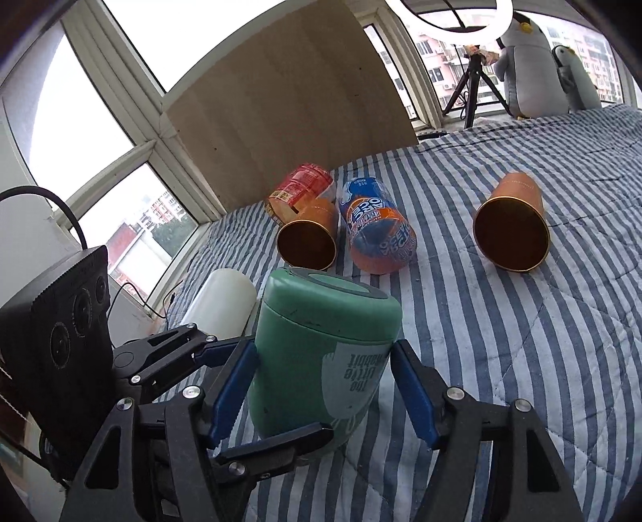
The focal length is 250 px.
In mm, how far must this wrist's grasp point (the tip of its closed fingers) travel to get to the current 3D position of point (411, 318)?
104

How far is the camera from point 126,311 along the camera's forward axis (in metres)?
0.438

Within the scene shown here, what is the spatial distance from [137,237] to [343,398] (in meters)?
0.745

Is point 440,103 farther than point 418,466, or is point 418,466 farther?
point 440,103

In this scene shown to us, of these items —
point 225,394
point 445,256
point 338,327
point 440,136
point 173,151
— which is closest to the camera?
point 225,394

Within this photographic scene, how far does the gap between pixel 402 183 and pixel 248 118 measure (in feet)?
1.316

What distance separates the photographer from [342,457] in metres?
0.148

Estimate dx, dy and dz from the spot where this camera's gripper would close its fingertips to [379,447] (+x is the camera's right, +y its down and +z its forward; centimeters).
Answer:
(3.9, 8.2, 1.2)

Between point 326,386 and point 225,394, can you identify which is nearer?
point 225,394

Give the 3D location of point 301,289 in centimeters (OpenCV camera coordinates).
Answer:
(-0.9, 0.4, 10.2)

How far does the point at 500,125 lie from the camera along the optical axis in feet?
1.055

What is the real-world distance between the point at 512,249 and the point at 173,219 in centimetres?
85.0

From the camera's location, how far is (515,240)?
181 millimetres

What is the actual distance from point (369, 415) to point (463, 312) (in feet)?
0.362

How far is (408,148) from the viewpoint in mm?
426

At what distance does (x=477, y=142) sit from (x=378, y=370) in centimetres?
44.5

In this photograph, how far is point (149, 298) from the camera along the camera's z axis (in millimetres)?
561

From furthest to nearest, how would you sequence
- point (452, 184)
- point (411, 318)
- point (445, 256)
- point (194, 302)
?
point (452, 184) → point (194, 302) → point (445, 256) → point (411, 318)

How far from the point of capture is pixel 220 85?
426 millimetres

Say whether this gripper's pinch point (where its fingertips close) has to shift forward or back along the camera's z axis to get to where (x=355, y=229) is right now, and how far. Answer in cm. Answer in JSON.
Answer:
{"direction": "forward", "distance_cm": 10.2}

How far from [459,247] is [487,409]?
194 millimetres

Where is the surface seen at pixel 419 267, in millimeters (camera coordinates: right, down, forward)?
(97, -12, 233)

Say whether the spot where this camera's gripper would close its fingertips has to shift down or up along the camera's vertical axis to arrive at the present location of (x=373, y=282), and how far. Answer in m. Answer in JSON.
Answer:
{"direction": "up", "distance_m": 0.033}

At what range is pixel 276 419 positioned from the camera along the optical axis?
0.365 ft

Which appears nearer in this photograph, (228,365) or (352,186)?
(228,365)

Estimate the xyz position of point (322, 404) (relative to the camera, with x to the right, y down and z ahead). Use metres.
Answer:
(0.000, 0.058, 0.105)

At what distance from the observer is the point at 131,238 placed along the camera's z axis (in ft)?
1.818
